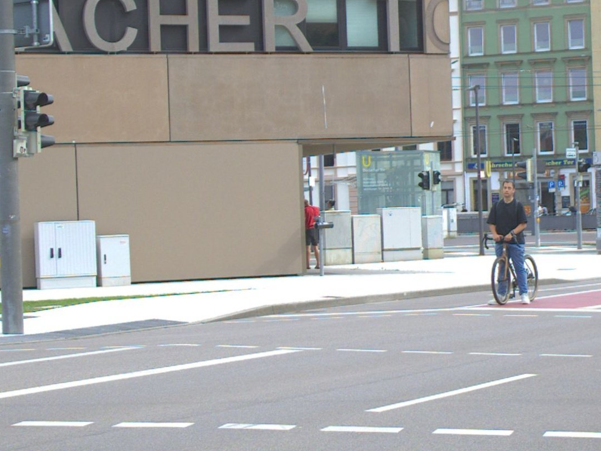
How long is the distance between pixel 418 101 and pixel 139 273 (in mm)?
7297

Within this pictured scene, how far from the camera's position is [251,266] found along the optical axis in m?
39.3

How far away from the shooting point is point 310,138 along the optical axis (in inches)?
1567

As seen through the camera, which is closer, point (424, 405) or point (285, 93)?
point (424, 405)

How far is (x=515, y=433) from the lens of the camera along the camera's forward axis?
12222 millimetres

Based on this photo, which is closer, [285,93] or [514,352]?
[514,352]

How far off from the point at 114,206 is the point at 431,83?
7.50 meters

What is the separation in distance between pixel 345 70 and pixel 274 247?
4.05 m

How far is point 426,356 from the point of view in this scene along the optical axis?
18.2m

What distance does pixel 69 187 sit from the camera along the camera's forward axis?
37.9 metres

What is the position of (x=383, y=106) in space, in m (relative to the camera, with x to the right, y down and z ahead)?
(1.76, -2.51, 40.43)

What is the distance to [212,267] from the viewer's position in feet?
128

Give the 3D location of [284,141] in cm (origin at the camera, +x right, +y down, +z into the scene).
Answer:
(-32, -173, 3958)

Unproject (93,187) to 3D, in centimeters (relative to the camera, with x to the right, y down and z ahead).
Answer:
(-414, -75, 3812)

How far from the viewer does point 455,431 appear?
482 inches

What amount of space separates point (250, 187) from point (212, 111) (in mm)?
1766

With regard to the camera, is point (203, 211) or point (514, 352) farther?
point (203, 211)

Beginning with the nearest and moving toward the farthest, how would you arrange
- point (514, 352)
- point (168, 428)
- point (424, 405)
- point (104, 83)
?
point (168, 428) → point (424, 405) → point (514, 352) → point (104, 83)

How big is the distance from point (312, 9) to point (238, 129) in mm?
3088

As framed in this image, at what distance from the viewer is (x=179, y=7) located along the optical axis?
128 feet

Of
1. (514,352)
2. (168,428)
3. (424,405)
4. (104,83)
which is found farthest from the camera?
(104,83)

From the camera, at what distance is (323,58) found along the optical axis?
39.9 meters

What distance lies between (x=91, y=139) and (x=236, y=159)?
124 inches
